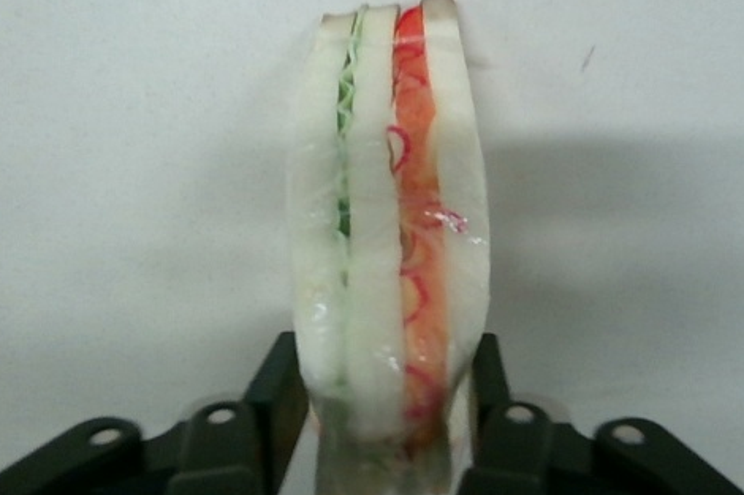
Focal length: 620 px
### What lateral offset separates the cream tray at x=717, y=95 from the gripper's fingertips, in millimetres? No need to be exact. Just the number. Positive means right.
+116

### camera to the cream tray distance pls
I need it in millimetres. No need to be exact. Just the number.
224

### How far apart are the fingertips and the sandwich, in millimetres? No need to be exact. Just the number.
39

